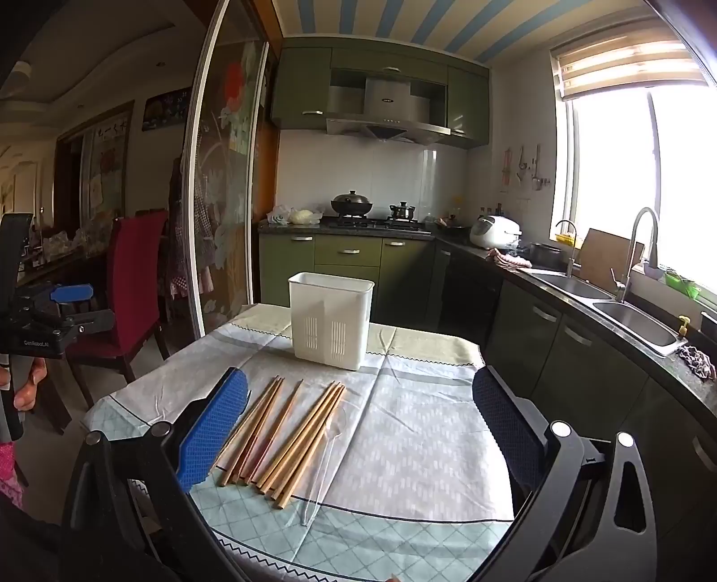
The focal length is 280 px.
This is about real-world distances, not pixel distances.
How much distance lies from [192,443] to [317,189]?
2.408m

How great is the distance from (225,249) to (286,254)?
0.618 m

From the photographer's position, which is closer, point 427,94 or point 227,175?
point 227,175

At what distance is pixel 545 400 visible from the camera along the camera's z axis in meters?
0.768

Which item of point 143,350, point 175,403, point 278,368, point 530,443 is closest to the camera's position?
point 530,443

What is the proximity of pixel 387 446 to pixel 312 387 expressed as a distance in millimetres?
170

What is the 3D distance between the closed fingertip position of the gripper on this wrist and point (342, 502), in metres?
0.227

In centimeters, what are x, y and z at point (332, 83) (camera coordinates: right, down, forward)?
(-20.3, -183.5, 187.0)

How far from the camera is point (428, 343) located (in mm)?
613

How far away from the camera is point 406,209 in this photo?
2.082 meters

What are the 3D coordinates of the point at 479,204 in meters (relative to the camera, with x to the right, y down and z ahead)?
(1.037, -0.770, 2.076)

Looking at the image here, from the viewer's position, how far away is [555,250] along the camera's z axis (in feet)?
4.081

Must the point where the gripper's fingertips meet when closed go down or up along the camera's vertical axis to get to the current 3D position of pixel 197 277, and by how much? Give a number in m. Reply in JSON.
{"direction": "up", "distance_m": 0.107}

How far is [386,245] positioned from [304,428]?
1687 mm

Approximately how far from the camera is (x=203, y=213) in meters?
0.999

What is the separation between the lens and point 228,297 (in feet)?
4.537

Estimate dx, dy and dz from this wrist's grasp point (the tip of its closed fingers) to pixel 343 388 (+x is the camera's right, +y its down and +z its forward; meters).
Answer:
(-0.023, 0.120, 0.316)

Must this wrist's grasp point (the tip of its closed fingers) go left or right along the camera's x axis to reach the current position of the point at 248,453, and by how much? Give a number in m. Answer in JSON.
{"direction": "left", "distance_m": 0.139}

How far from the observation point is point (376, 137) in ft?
6.587

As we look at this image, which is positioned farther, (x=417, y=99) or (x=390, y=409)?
(x=417, y=99)

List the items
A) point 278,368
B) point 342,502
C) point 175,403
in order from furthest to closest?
point 278,368
point 175,403
point 342,502

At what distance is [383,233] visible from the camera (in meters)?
1.889

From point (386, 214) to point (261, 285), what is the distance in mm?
1239

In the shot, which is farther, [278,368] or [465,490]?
[278,368]

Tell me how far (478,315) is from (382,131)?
1.553 metres

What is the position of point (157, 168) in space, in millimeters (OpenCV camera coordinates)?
(-2004, -1284, 2030)

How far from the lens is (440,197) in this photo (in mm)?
2358
